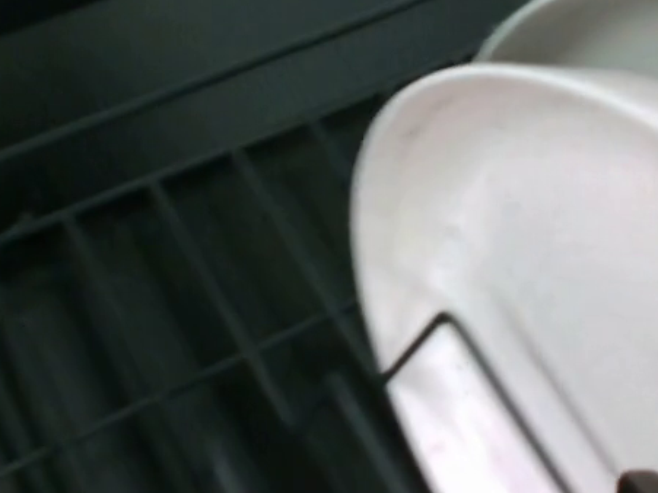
<question>How far back from the lens is pixel <130, 99>?
a: 312 millimetres
b: 148 millimetres
c: 658 millimetres
d: 1385 millimetres</question>
<answer>a</answer>
<question>Depth to pixel <59, 255>, please.
a: 181 millimetres
b: 284 millimetres</question>
<answer>b</answer>
<question>Give an estimate of the distance between pixel <221, 86> and pixel <145, 331>.
a: 94 millimetres
b: 600 millimetres
c: 324 millimetres
d: 175 millimetres</question>
<answer>a</answer>
<question>From this vantage point, how far off is pixel <145, 331>?
a: 178 millimetres
b: 276 millimetres</question>
<answer>b</answer>
